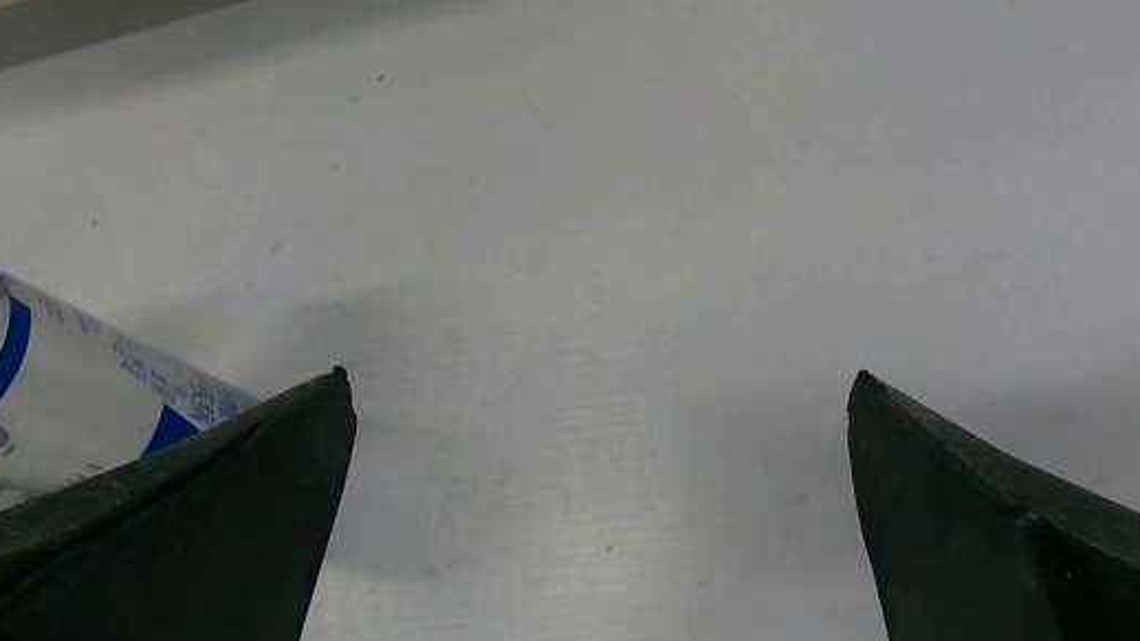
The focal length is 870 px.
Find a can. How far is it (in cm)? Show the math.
Position in the image: (29, 397)
Edges: (0, 488), (87, 313)
Size in pixels = sqrt((87 - 0)^2 + (488 - 313)^2) = 195 px
Actual size: about 5.1 cm
Distance = focal length * actual size / size in pixels = 870 * 5.1 / 195 = 22.8 cm
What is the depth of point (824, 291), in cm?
29.5
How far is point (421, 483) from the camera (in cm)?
30.2
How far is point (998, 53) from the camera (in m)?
0.32
